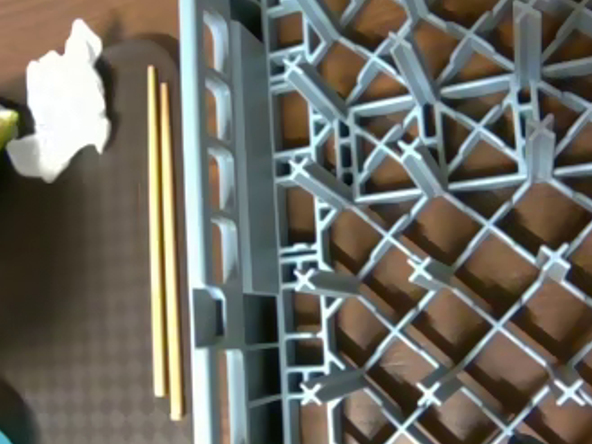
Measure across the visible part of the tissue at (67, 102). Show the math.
Actual span: about 12.0 cm
Endpoints: (47, 181), (87, 28)
Apparent span = sqrt((87 - 47)^2 + (181 - 28)^2) = 158 px
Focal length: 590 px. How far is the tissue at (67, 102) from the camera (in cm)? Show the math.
Distance from the camera = focal length * actual span / apparent span = 590 * 12.0 / 158 = 44.8 cm
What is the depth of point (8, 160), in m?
0.49
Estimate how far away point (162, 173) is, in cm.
41.7
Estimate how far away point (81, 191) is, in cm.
45.2
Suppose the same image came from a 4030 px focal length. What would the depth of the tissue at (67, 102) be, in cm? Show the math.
Distance from the camera = focal length * actual span / apparent span = 4030 * 12.0 / 158 = 306.1 cm
